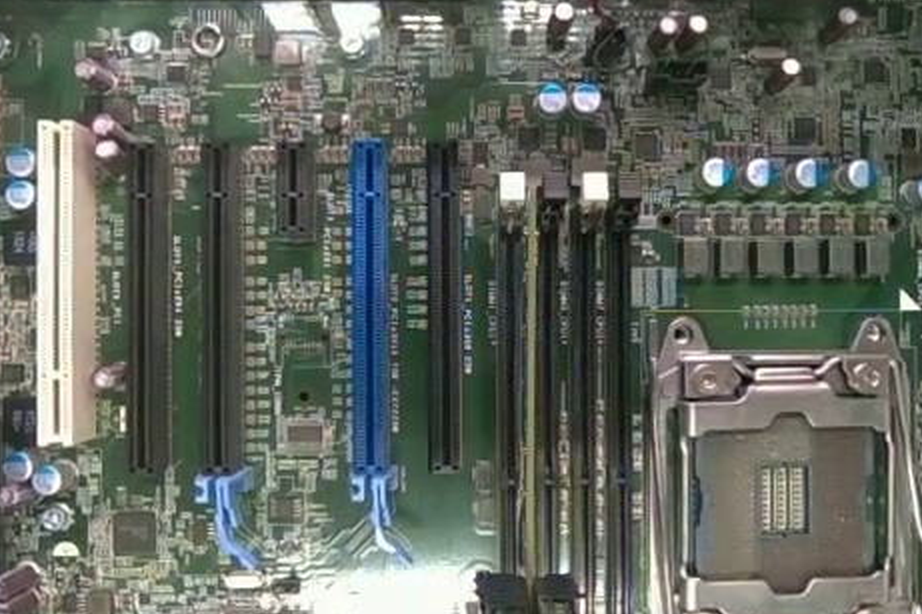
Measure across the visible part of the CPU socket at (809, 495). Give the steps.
Actual span ≈ 7.8 cm
Edges: (647, 501), (917, 492)
Span in the image = √((917 - 647)² + (501 - 492)²) = 270 px
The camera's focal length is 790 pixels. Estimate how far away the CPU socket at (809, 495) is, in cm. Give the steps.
Depth = focal length · actual span / span in the image = 790 · 7.8 / 270 = 22.8 cm
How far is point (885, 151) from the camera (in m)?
0.226
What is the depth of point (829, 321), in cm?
22.5
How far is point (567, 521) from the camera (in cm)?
22.1
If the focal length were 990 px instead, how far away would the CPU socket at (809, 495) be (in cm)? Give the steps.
Depth = focal length · actual span / span in the image = 990 · 7.8 / 270 = 28.6 cm
